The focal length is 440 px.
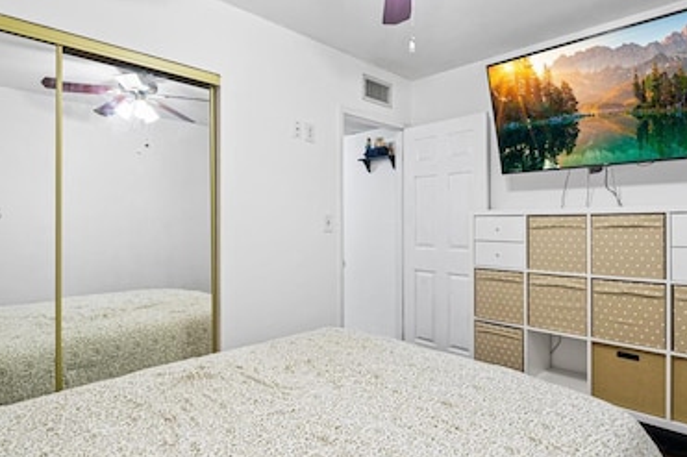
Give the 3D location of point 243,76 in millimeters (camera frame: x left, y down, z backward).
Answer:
(632, -976, -2802)

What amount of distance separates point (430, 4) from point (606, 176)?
62.9 inches

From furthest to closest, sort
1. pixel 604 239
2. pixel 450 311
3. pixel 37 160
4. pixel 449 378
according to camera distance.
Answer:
pixel 450 311, pixel 604 239, pixel 37 160, pixel 449 378

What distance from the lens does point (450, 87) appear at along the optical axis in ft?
12.3

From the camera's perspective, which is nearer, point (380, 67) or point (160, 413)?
point (160, 413)

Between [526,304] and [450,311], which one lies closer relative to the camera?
[526,304]

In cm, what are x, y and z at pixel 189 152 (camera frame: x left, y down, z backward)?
(89, -45, -260)

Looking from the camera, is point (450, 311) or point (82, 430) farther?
point (450, 311)

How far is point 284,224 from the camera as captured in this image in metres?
3.00

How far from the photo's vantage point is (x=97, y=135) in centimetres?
226

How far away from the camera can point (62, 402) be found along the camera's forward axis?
1.49m

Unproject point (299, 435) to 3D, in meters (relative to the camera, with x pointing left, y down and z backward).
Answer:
(0.12, 0.56, -1.23)

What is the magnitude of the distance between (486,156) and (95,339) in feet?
9.25

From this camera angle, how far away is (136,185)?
95.0 inches

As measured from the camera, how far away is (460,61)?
11.7 ft

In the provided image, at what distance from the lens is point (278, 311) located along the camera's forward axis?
2.96 metres

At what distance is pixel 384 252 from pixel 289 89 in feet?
5.86

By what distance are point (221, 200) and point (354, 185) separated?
6.68ft

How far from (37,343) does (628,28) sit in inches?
132

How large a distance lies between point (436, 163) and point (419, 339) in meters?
1.52

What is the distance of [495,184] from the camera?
346 centimetres

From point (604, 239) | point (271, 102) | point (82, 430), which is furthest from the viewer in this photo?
point (271, 102)

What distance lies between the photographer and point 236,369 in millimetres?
1801
